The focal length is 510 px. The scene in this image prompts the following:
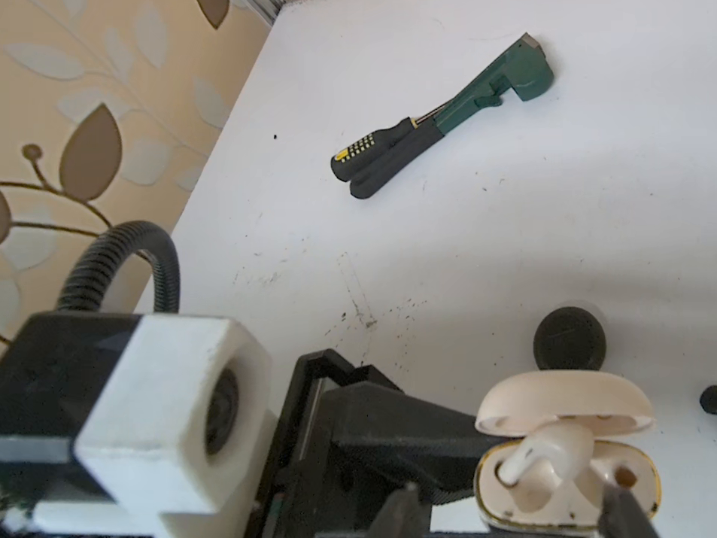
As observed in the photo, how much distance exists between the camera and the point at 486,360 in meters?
0.36

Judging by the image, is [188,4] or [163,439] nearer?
[163,439]

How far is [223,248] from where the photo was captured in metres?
0.63

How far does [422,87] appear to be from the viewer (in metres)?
0.53

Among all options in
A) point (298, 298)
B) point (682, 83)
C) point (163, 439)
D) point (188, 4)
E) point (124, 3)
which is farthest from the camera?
point (188, 4)

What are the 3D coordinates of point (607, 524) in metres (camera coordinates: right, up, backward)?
(0.043, -0.042, -0.082)

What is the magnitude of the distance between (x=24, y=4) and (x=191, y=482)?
0.69 m

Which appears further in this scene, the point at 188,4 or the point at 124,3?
the point at 188,4

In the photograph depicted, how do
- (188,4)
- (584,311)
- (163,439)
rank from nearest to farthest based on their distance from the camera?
1. (163,439)
2. (584,311)
3. (188,4)

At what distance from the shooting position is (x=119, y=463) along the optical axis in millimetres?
115

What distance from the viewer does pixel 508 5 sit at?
50.2 centimetres

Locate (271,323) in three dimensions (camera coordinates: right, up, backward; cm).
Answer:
(-7.3, -4.6, -52.8)

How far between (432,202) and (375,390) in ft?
0.99

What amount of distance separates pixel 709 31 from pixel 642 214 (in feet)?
0.55

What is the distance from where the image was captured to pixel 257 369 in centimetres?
14.2

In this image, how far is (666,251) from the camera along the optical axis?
1.001ft

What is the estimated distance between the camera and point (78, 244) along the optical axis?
27.85 inches

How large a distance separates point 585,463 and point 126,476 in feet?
0.35

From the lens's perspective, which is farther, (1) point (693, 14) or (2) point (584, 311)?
(1) point (693, 14)

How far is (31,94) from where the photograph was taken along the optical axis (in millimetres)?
666

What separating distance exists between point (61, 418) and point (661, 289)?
310 mm

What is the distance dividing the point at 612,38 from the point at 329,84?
1.141 ft

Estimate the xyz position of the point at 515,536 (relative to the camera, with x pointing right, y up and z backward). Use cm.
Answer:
(4.4, -7.0, -14.0)
